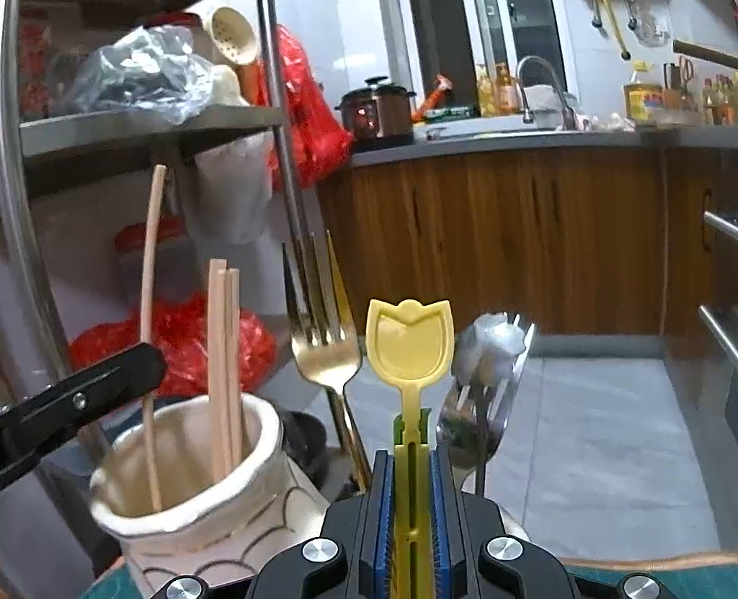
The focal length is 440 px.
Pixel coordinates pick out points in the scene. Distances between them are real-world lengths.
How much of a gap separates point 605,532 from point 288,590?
37.88 inches

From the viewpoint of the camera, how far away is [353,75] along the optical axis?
72.43 inches

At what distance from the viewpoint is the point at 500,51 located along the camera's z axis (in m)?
1.799

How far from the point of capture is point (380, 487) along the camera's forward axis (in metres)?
0.096

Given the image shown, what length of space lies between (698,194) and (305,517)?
44.03 inches

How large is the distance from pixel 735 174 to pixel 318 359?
862 millimetres

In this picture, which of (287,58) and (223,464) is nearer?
(223,464)

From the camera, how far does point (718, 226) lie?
63.8cm

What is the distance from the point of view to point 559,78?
5.664 ft

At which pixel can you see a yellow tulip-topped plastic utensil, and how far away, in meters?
(411,399), 0.128 meters

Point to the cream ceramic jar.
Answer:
(184, 493)

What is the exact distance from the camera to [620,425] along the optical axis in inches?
41.81

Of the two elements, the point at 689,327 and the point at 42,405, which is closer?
the point at 42,405

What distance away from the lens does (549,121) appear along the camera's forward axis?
162.0 cm

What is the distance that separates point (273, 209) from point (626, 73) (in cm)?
152.6

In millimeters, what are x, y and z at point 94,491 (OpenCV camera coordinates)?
(-105, 66, 131)

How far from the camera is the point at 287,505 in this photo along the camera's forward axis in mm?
141

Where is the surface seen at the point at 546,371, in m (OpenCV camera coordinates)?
(0.603, 0.239, 1.411)

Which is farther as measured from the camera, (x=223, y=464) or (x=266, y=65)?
(x=266, y=65)
